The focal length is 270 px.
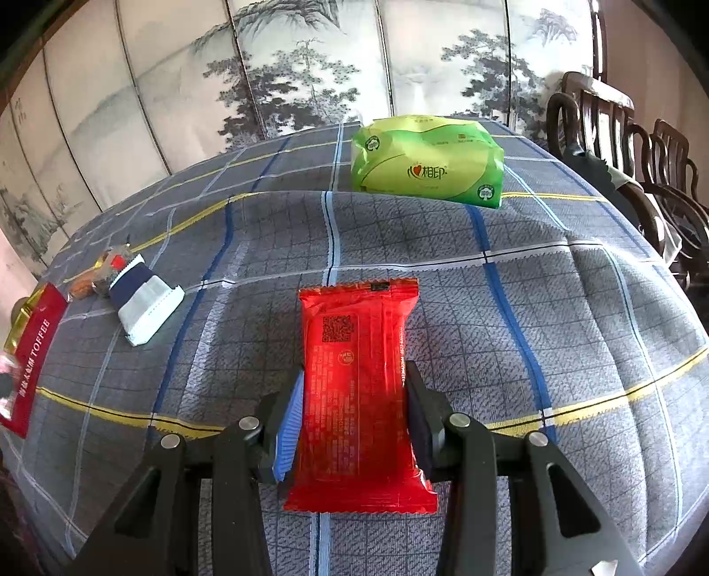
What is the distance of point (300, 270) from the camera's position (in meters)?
0.189

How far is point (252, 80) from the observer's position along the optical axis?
26.47 inches

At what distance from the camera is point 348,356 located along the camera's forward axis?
110 mm

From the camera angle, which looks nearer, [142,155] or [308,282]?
[308,282]

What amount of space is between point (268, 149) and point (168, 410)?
0.460 m

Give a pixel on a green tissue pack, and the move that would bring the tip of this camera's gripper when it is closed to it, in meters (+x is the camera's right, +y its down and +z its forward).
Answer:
(427,161), offset (0.059, -0.150, 0.065)

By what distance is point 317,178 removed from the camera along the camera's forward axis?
0.296 meters

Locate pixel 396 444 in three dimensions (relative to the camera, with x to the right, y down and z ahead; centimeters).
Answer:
(1.6, 5.3, 9.1)

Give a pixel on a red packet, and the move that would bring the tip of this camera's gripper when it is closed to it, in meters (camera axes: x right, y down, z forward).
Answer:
(358, 376), offset (0.001, -0.007, -0.023)

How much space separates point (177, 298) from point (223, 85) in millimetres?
970

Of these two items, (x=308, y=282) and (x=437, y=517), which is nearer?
(x=437, y=517)

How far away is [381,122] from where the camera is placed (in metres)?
0.211

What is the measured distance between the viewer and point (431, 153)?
0.193 meters

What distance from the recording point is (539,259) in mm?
150

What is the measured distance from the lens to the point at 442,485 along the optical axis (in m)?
0.094

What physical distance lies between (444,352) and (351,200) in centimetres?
13.3

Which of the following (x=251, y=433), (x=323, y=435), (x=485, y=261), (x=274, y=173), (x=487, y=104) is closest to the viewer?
(x=251, y=433)

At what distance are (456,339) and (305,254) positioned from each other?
0.123m

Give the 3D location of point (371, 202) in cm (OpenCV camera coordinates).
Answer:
(1.4, -7.4, 19.4)

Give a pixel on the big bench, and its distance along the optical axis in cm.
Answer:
(554, 309), 13.5 cm
